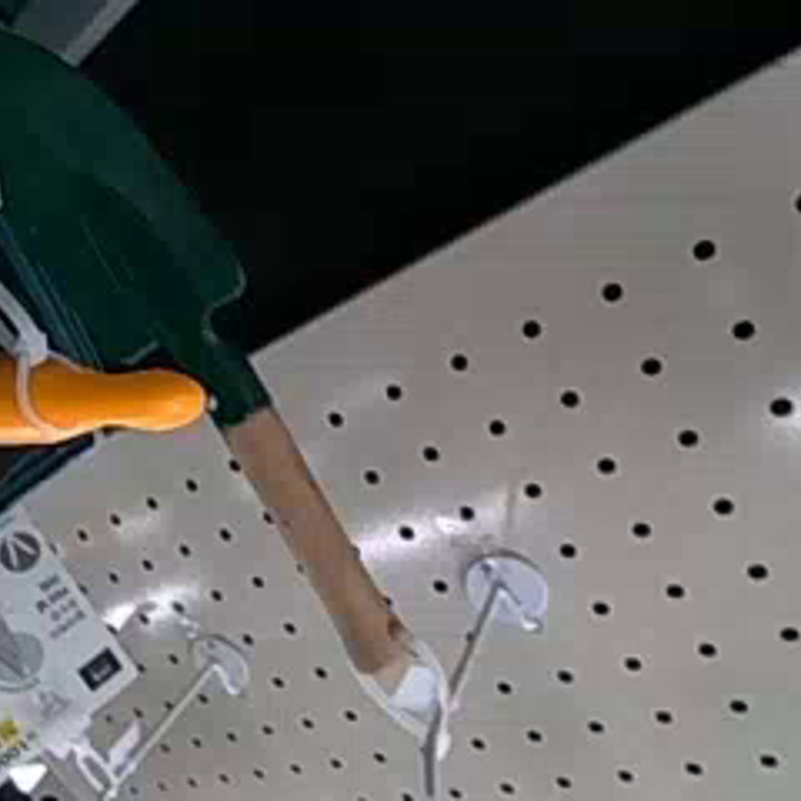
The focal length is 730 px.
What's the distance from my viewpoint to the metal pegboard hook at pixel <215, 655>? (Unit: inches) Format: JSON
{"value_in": 15.1}
